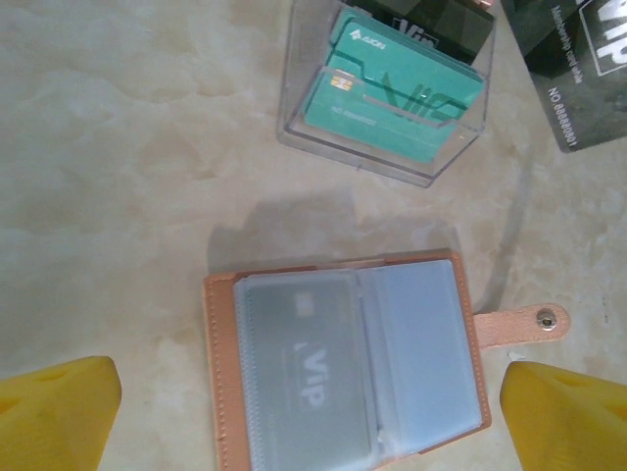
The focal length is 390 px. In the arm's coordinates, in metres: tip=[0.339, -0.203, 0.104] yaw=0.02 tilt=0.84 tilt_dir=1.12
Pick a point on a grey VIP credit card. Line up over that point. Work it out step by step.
Grey VIP credit card: pixel (310, 369)
Going straight down, the gripper lands at: (220, 364)
Error right in the image ≈ 0.041 m
Error up in the image ≈ -0.002 m
Image right, in the arm's axes = (cos(yaw), sin(yaw)) = (cos(0.02), sin(0.02)) = (1.000, 0.020)
Image up, in the arm's axes = (-sin(yaw), cos(yaw)) = (-0.020, 1.000)
Move = error right × image right + error up × image up = 0.041 × (1.000, 0.020) + (-0.002) × (-0.020, 1.000) = (0.041, -0.001) m
Goal = tip + move = (0.339, -0.203) + (0.041, -0.001) = (0.380, -0.204) m
Length of the move = √(0.041² + (-0.001)²) = 0.041 m
Lined up before moving (within 0.02 m)? 0.041 ≥ 0.02, so no
